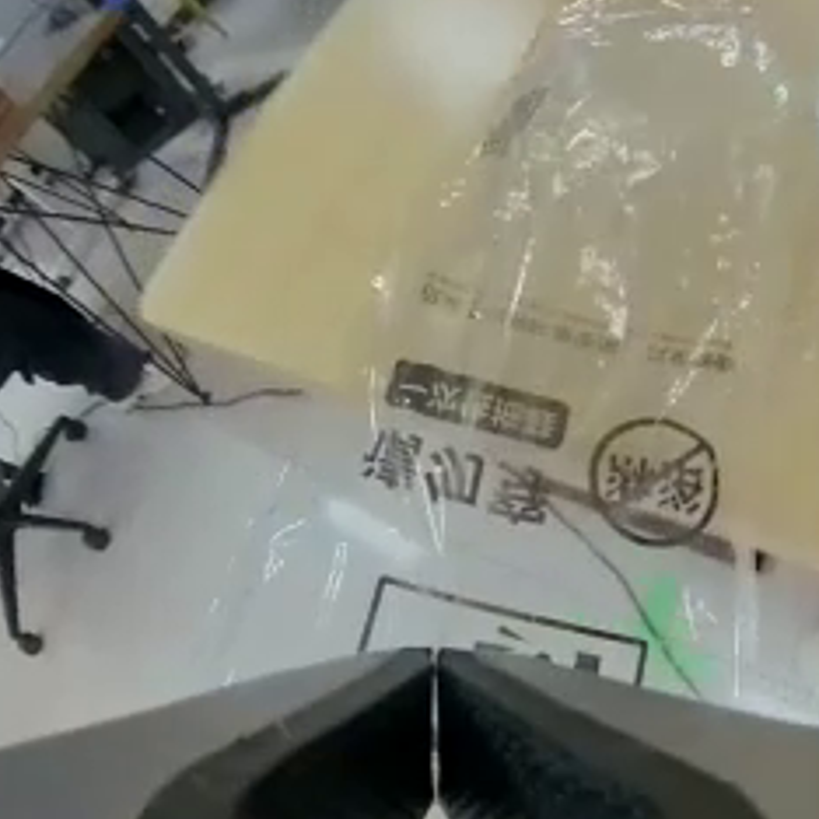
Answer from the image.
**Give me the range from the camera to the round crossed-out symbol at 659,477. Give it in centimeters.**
~17.8 cm

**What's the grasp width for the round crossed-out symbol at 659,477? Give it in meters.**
~0.047 m

